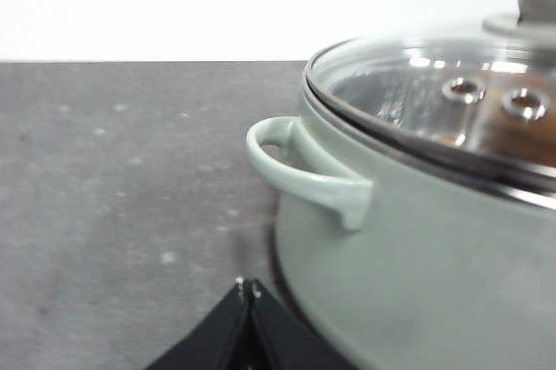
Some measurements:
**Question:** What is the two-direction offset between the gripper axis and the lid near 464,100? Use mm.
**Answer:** Shift 160 millimeters right and 27 millimeters up.

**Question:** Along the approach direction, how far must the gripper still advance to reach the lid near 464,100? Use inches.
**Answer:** 8.8 inches from the fingertips.

